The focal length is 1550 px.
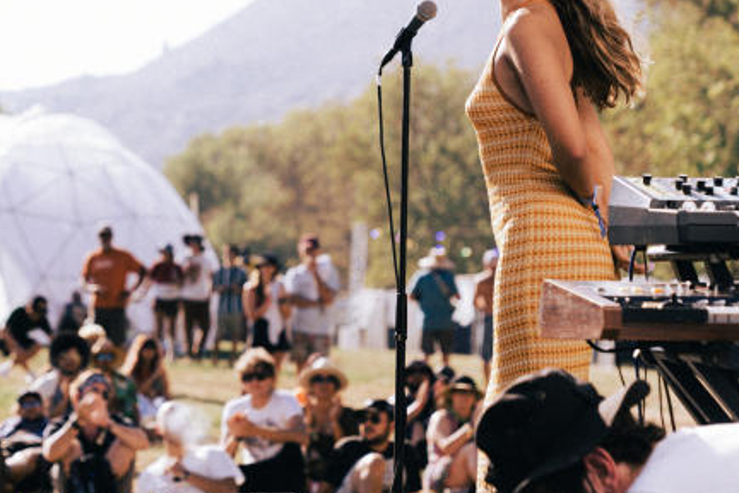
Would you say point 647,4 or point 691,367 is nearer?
point 691,367

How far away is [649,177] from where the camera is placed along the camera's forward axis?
4.11 m

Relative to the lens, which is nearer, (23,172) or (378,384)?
(378,384)

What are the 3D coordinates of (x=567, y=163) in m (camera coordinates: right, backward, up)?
(0.49, -3.98, 0.21)

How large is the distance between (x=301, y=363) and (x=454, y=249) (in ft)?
156

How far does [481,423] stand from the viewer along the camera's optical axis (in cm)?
266

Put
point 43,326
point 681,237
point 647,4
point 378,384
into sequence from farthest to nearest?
point 647,4, point 378,384, point 43,326, point 681,237

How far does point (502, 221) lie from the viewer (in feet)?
13.6

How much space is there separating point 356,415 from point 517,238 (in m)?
5.55

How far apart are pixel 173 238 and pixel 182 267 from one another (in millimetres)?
12252

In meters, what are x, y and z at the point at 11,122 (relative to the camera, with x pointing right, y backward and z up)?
(-7.52, -32.05, 2.60)

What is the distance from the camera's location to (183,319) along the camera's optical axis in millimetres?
20171

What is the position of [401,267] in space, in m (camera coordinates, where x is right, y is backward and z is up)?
(0.09, -4.65, -0.06)

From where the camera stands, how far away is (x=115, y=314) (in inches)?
661

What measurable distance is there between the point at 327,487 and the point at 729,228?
5.73 meters

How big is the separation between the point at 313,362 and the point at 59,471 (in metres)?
1.79

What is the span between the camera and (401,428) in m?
4.64

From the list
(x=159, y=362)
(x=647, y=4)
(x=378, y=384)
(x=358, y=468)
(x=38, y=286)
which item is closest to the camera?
(x=358, y=468)

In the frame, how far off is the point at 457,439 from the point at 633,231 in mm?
6823

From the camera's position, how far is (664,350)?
3.87 m

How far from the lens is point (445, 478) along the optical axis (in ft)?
35.4

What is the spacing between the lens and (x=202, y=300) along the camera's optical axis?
65.5 ft

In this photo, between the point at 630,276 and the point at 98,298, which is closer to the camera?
the point at 630,276
